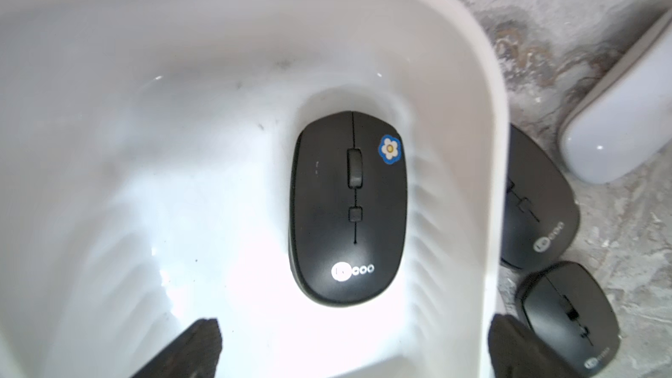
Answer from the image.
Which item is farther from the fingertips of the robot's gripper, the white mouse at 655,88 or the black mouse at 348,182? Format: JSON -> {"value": "white mouse"}
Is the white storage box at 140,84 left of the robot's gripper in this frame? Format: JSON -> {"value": true}
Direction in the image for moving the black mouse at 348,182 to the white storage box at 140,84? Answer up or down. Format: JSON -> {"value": "up"}
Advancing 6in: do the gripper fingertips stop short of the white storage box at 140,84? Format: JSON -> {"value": false}
